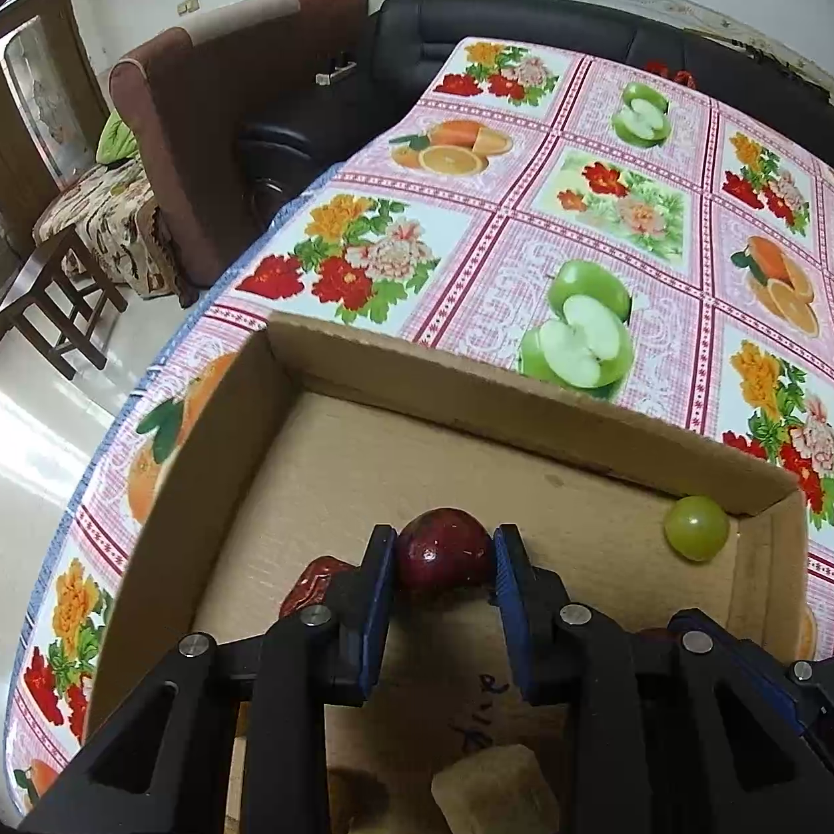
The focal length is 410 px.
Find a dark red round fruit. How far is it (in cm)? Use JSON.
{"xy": [443, 551], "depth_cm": 10.4}
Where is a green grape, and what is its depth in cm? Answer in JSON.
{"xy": [695, 524], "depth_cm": 11.8}
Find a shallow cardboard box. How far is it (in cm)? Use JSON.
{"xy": [332, 431], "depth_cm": 14.9}
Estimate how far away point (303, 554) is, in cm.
12.9
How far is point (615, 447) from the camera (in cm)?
12.4
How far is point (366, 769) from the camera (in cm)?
9.6
